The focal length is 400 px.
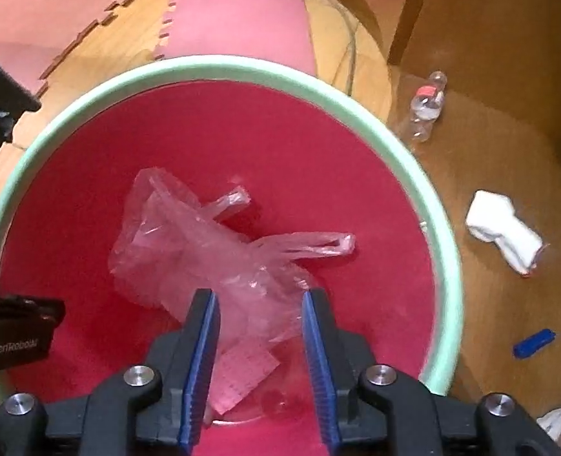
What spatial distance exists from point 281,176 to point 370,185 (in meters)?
0.070

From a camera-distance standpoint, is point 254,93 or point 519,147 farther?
point 519,147

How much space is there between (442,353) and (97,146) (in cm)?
22.8

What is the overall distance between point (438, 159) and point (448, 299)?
9.50 inches

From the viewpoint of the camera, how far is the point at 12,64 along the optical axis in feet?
1.814

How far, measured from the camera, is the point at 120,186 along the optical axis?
26.2 cm

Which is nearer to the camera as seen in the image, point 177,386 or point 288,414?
point 177,386

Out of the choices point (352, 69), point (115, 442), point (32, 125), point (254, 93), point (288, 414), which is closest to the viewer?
point (115, 442)

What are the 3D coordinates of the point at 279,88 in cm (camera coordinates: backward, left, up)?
(-22.9, 0.0, 8.3)

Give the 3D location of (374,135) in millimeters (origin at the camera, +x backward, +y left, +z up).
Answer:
(-214, -53, 51)

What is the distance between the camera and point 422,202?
0.648ft

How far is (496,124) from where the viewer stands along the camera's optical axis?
0.402m

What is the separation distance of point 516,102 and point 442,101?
104 mm

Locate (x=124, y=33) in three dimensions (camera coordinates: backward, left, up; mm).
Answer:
(-609, 277, 343)

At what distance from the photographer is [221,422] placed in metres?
0.350

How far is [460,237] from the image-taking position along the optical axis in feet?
1.107

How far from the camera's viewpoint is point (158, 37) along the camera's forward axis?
0.605 metres

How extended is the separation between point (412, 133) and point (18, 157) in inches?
21.01

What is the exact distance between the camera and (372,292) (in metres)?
0.255

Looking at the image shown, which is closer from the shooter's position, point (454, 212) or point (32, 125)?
point (454, 212)

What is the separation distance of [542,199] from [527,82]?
0.428 ft

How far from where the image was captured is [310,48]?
0.608m

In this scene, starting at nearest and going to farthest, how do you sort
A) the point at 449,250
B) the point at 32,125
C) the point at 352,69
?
1. the point at 449,250
2. the point at 32,125
3. the point at 352,69
